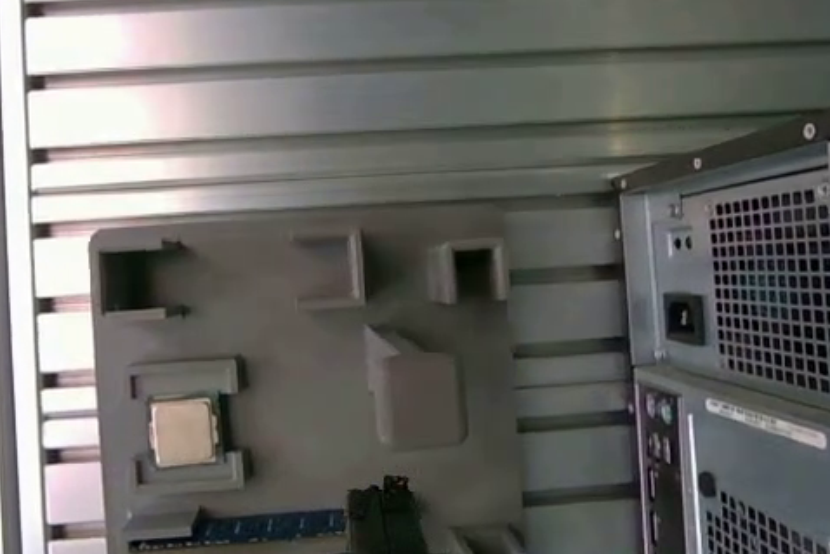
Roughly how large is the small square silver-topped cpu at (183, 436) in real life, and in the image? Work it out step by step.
Actual span ≈ 3.3 cm
Edge pixels: (183, 400), (183, 466)
Apparent span = 466 - 400 = 66 px
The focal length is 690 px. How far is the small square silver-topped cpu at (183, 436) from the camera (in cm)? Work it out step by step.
Depth = focal length · actual span / apparent span = 690 · 3.3 / 66 = 34.5 cm
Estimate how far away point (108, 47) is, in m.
0.370
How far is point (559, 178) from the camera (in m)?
0.376
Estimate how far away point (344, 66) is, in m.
0.376
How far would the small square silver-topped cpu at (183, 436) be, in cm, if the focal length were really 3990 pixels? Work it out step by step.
Depth = focal length · actual span / apparent span = 3990 · 3.3 / 66 = 199.5 cm
